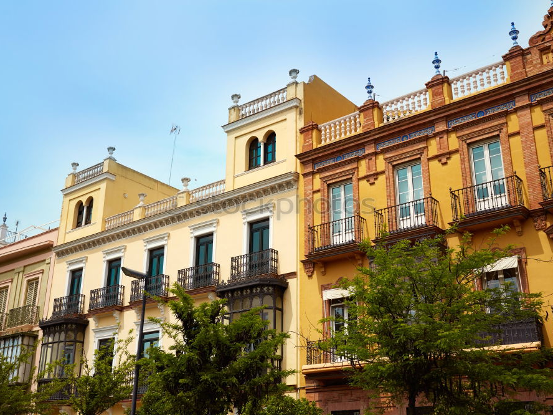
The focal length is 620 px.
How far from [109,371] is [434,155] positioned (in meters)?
13.0

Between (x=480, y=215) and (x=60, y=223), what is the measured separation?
877 inches

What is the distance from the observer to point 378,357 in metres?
14.1

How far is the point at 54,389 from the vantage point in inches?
852

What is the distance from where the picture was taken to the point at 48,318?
2971 centimetres

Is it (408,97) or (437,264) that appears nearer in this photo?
(437,264)

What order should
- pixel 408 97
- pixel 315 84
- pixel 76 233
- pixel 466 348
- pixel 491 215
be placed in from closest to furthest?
1. pixel 466 348
2. pixel 491 215
3. pixel 408 97
4. pixel 315 84
5. pixel 76 233

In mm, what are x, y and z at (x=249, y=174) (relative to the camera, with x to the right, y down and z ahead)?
(-1066, -1312, 24584)

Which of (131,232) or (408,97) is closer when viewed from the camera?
(408,97)

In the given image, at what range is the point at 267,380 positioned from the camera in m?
14.7

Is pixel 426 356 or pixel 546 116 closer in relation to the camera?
pixel 426 356

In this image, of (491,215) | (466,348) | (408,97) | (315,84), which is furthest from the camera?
(315,84)

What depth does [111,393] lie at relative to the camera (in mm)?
21049

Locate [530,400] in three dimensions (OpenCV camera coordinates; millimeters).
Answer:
(6373, 4844, 15727)

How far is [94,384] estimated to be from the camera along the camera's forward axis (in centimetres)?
2073

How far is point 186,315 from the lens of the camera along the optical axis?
1520 centimetres

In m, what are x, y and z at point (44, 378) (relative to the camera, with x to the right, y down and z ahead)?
(-10.28, 7.57, 27.58)

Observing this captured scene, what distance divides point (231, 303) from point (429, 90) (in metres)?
9.92

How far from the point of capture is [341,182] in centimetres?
2201

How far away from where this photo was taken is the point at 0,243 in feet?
134

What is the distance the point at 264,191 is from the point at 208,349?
982 cm

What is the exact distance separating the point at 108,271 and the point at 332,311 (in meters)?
12.4

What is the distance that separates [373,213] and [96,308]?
44.4 ft
